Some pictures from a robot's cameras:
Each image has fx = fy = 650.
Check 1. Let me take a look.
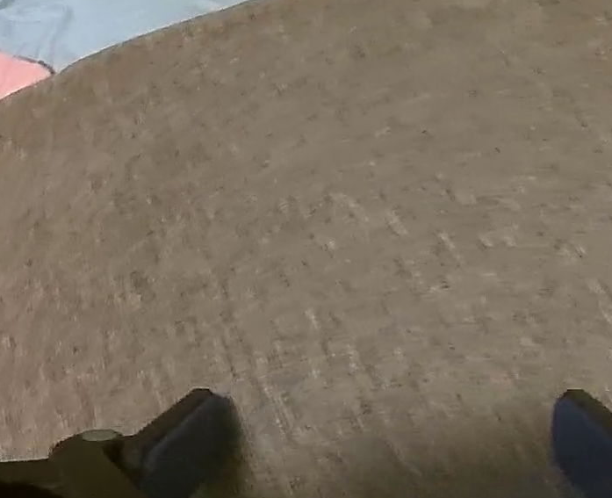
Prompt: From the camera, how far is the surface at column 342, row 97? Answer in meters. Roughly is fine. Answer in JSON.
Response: {"answer_m": 0.22}

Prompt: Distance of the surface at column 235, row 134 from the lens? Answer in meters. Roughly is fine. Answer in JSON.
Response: {"answer_m": 0.21}

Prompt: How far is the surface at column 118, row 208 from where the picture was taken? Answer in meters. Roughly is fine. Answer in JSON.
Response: {"answer_m": 0.20}

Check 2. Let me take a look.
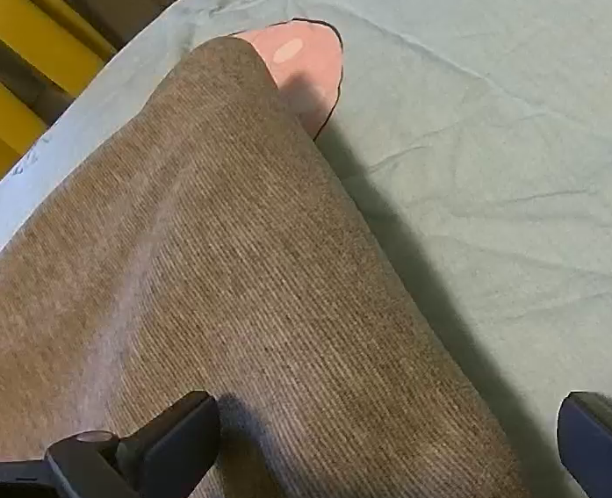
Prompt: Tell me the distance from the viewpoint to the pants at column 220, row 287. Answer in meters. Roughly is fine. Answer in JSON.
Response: {"answer_m": 0.16}

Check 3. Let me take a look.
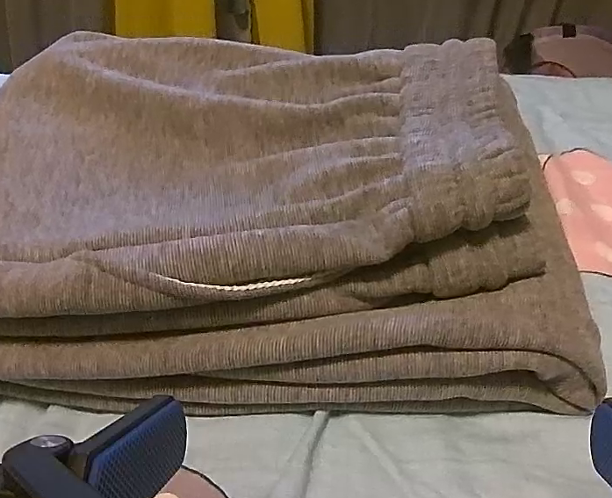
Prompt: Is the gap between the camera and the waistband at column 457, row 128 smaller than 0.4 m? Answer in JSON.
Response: {"answer": true}

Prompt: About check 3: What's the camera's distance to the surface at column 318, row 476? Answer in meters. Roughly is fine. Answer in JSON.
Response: {"answer_m": 0.22}

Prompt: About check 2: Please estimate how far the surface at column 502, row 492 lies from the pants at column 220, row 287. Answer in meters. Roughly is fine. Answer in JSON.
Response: {"answer_m": 0.08}

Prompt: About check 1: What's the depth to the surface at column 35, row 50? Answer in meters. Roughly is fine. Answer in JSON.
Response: {"answer_m": 0.28}

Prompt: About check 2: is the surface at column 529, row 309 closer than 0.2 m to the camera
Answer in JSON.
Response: {"answer": true}

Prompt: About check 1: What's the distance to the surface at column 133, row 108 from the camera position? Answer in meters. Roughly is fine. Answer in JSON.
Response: {"answer_m": 0.23}

